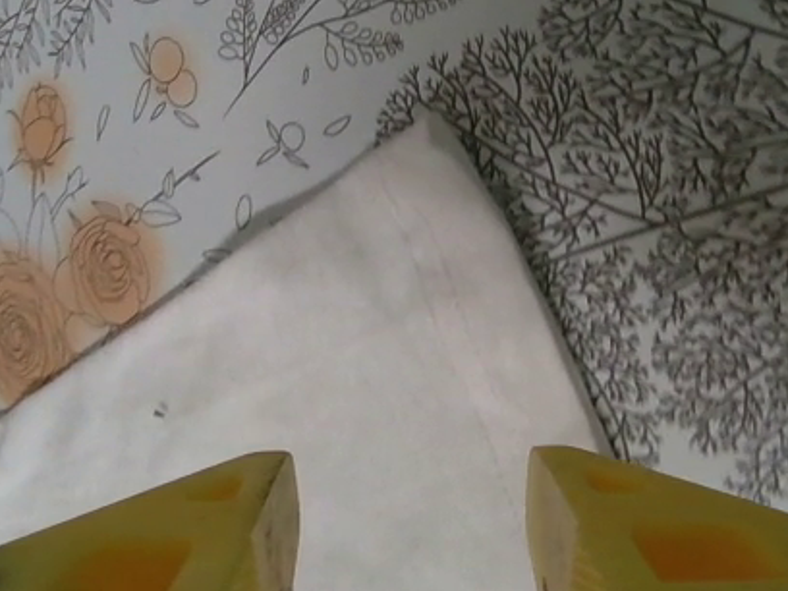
Which way is the white cloth at column 373, row 340 from the fingertips, left or right, and how far, in centimetres? Answer: 0.6 cm left
In the approach direction, what's the distance between the fingertips and the white cloth at column 373, row 340, in centimetres? Answer: 4.9 cm
